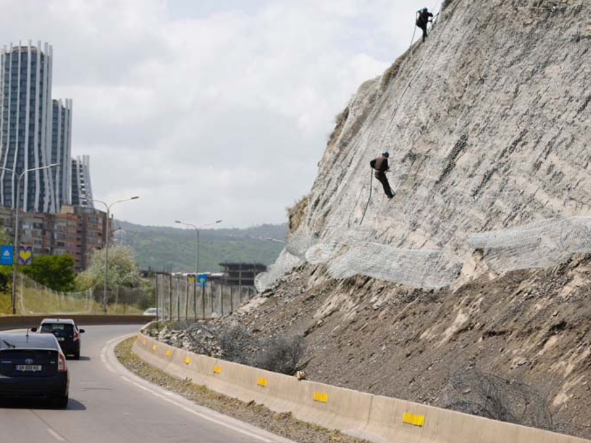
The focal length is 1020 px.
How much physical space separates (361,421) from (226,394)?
7.09 meters

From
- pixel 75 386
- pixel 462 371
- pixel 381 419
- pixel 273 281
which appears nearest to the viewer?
pixel 381 419

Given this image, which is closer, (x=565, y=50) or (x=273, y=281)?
(x=565, y=50)

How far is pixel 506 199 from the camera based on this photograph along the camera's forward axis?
2653cm

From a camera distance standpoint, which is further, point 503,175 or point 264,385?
point 503,175

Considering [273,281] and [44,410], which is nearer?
[44,410]

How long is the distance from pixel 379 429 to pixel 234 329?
1813 cm

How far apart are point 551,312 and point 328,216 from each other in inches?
827

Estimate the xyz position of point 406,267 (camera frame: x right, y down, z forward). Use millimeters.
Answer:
(3162, 1301, 29169)

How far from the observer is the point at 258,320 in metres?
36.6

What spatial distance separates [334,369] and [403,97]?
15636 mm

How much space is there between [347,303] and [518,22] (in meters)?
10.4

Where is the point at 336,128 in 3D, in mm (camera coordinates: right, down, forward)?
(2094, -4817, 52556)

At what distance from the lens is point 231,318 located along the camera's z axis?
129ft

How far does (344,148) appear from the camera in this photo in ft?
154

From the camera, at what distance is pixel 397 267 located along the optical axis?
29555 millimetres

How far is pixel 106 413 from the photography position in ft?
61.3

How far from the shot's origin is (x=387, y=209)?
33.2m

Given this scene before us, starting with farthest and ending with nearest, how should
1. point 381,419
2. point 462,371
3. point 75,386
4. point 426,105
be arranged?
1. point 426,105
2. point 75,386
3. point 462,371
4. point 381,419

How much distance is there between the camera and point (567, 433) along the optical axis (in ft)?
50.9

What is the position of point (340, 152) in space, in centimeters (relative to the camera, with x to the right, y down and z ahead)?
(206, -319, 4706)

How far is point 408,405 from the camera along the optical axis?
14.1m

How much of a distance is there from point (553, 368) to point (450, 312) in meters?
5.83
